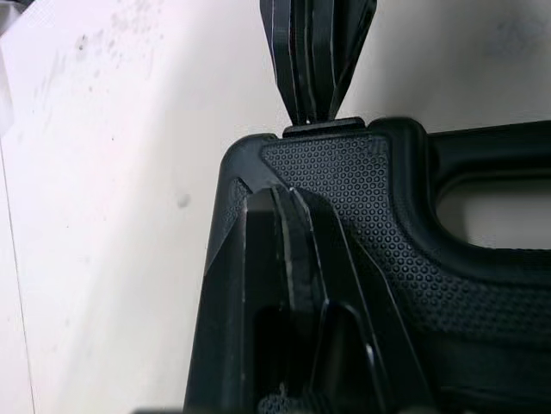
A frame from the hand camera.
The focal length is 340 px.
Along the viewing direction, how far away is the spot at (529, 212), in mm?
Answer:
Close to 100 millimeters.
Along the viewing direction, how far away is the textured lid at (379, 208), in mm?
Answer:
Close to 87 millimeters.
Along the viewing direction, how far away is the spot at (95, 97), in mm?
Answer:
Close to 289 millimeters.
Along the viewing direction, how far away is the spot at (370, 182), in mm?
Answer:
Close to 91 millimeters.
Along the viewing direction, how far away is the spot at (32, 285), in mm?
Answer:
Close to 237 millimeters.
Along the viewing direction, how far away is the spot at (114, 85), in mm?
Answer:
Close to 277 millimeters.
